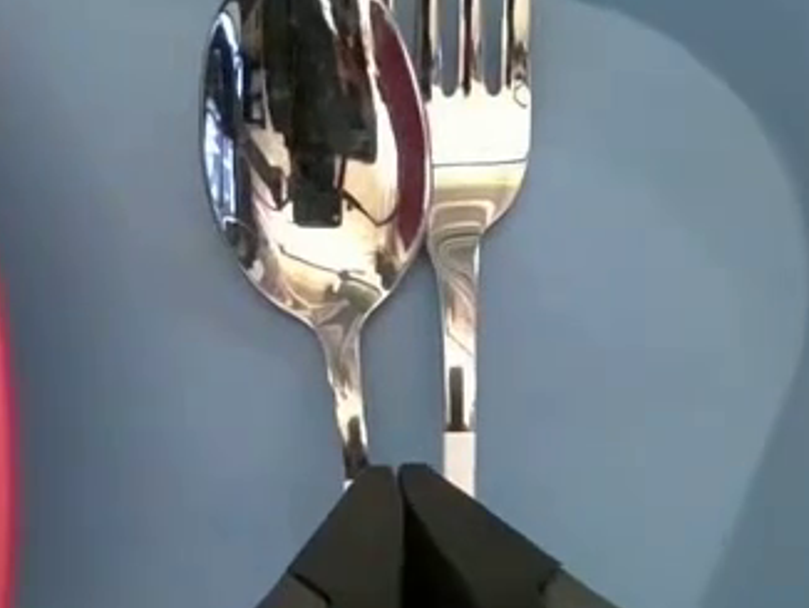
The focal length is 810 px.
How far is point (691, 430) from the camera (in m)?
0.13
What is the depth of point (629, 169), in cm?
13.0
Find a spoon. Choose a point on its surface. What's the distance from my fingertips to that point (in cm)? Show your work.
Where the fingertips would meet: pixel (401, 493), depth: about 10.9 cm
Spoon: pixel (313, 117), depth: about 11.8 cm
Ahead = object depth - fingertip depth = 11.8 - 10.9 = 0.9 cm
Right of the fingertips: about -1.2 cm
Down from the fingertips: about -5.3 cm
Straight-line distance = sqrt(ahead^2 + right^2 + down^2) = sqrt(0.9^2 + (-1.2)^2 + (-5.3)^2) = 5.5 cm
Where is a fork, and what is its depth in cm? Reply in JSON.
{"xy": [480, 110], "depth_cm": 12.9}
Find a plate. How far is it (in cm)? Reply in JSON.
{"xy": [770, 249], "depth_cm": 12.8}
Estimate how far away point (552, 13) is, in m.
0.13
